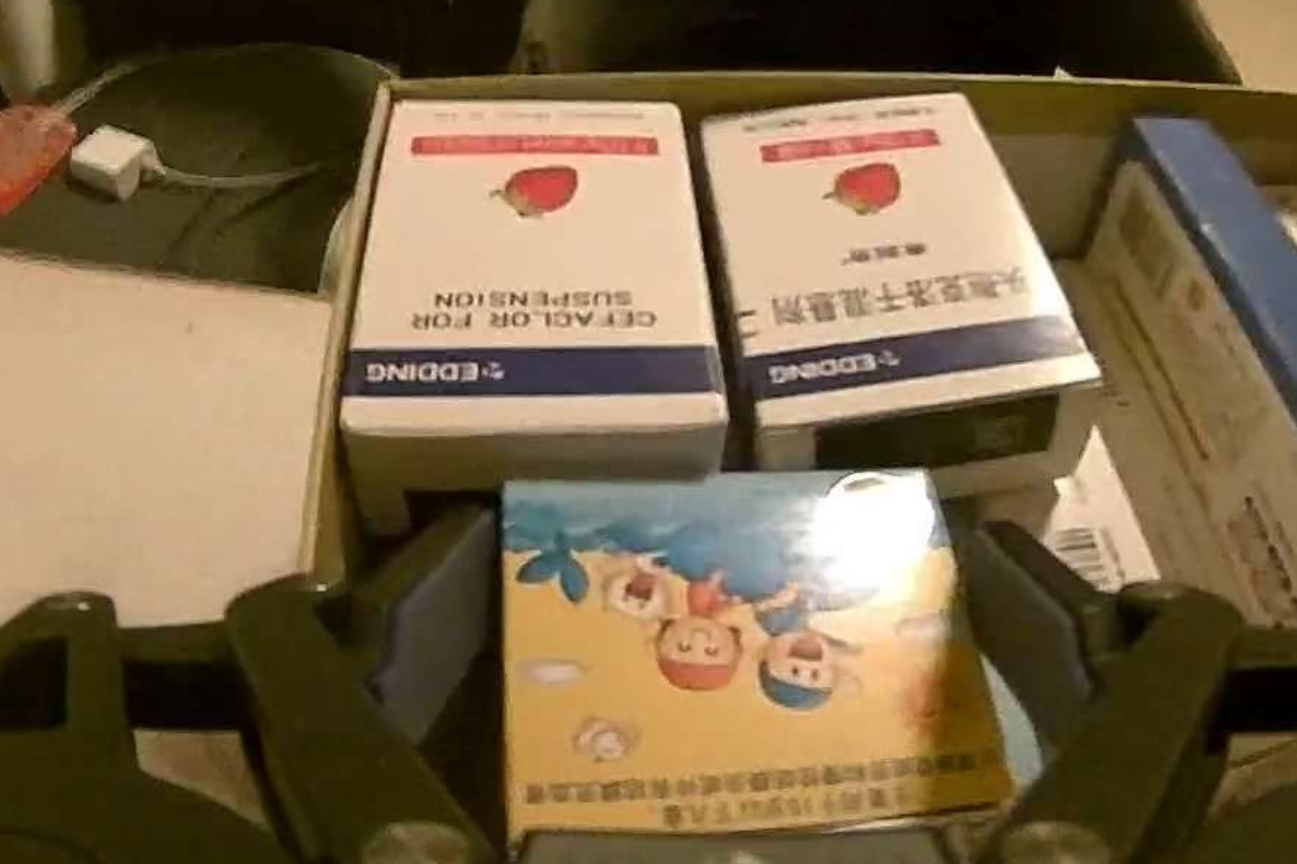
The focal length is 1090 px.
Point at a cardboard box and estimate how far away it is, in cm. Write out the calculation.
Location: (893, 295)
Endpoints: (735, 324), (1053, 273)
Apparent size = √((1053 − 735)² + (324 − 273)²) = 322 px
True size ≈ 5.9 cm
Distance = focal length × true size / apparent size = 1090 × 5.9 / 322 = 20.0 cm
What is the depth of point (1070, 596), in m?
0.113
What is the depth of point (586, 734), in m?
0.132
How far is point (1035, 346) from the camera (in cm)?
17.9
